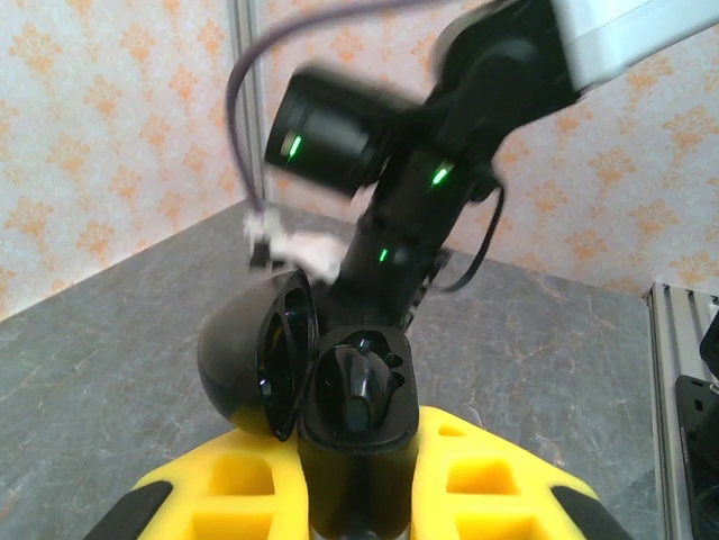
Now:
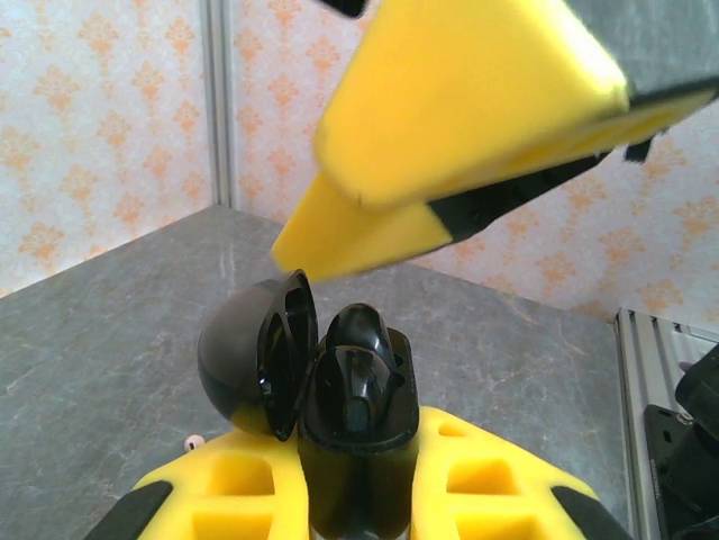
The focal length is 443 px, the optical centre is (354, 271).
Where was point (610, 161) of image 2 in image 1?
[638, 133]
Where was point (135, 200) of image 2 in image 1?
[176, 196]
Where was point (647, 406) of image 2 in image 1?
[679, 377]
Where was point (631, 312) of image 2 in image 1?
[666, 286]
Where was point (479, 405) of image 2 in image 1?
[507, 377]
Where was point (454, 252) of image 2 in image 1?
[483, 233]
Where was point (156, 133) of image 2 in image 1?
[193, 132]
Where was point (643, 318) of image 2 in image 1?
[678, 292]
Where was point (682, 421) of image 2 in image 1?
[715, 390]
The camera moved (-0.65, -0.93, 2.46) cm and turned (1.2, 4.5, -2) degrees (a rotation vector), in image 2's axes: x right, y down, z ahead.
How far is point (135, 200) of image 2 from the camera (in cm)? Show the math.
In image 1: (176, 196)
Lens distortion: small
Corrected for the turn = (176, 196) rotated by (-1.2, -4.5, 2) degrees = (138, 196)
Shift in y = 196 - 200 = -4 px, too small to triangulate
Estimated depth ~ 71.0 cm
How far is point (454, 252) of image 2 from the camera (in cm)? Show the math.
In image 1: (483, 233)
Lens distortion: small
Corrected for the turn = (483, 233) rotated by (-1.2, -4.5, 2) degrees = (447, 247)
Shift in x = 447 - 454 = -7 px, too small to triangulate
Estimated depth ~ 73.2 cm
